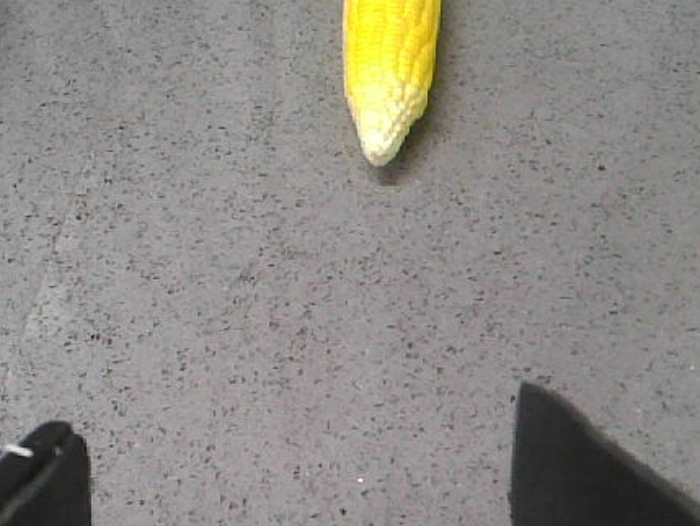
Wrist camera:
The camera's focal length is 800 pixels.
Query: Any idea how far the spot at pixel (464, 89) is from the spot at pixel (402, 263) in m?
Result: Approximately 0.121 m.
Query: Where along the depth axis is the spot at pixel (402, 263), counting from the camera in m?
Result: Depth: 0.333 m.
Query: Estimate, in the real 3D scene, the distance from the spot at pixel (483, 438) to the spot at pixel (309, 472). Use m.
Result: Roughly 0.062 m in a straight line.
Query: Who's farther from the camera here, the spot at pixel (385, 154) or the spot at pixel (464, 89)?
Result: I'd go with the spot at pixel (464, 89).
